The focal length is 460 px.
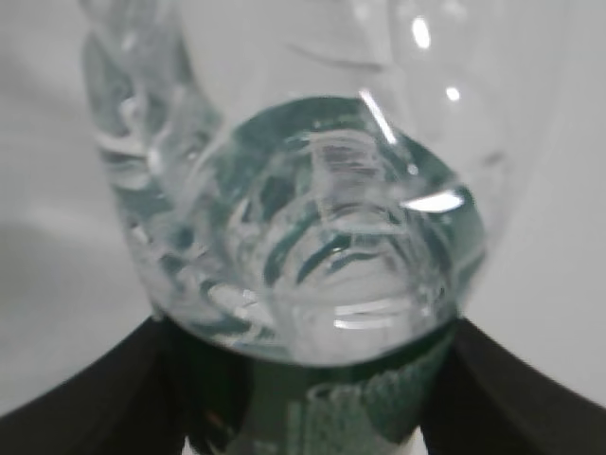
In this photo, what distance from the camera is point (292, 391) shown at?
0.06 m

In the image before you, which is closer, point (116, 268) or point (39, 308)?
point (39, 308)

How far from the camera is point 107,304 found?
170 mm

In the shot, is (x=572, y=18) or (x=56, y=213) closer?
(x=56, y=213)

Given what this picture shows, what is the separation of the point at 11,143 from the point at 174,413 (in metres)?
0.11

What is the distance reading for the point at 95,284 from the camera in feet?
0.55

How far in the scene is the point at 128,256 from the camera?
0.18 meters

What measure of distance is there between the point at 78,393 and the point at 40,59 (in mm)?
134

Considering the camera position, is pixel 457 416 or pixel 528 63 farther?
pixel 528 63

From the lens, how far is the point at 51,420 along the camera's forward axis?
0.211 ft

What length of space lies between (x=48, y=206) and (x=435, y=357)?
5.21 inches

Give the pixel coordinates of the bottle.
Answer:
[294, 218]

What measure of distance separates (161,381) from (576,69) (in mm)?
373

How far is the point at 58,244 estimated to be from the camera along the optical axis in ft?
0.52

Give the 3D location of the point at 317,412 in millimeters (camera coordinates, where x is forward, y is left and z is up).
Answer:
(64, -2, -28)

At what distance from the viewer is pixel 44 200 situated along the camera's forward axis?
15.6 cm

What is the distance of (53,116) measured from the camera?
16.3 centimetres

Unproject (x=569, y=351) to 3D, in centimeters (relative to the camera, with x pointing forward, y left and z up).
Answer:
(34.9, -19.7, -10.5)
